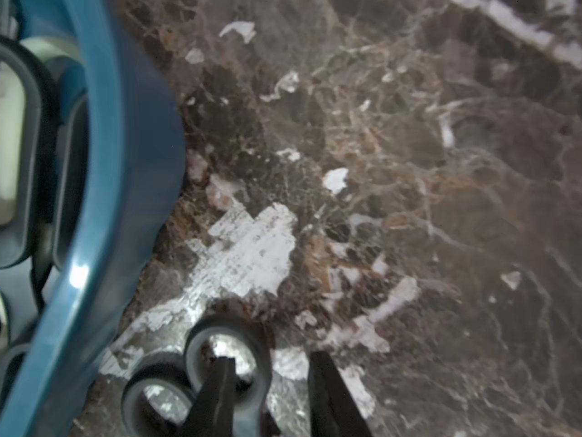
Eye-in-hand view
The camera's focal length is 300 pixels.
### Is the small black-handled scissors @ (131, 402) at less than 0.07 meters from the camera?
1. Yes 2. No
2

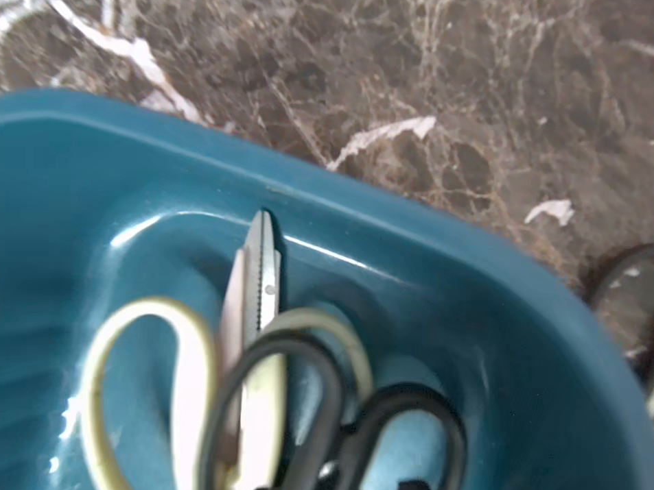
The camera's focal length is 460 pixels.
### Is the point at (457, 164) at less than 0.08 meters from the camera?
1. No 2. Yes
1

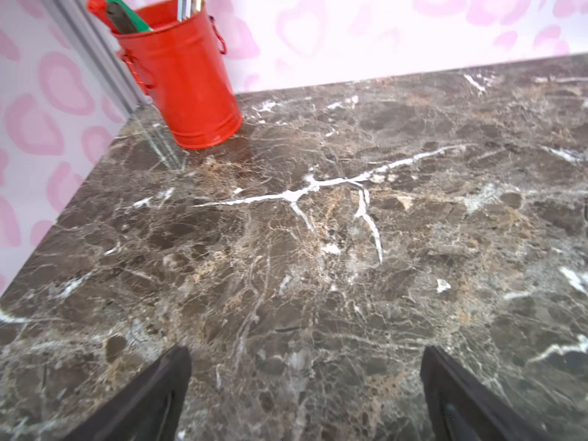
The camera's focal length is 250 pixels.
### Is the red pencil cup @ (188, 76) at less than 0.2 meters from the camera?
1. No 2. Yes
1

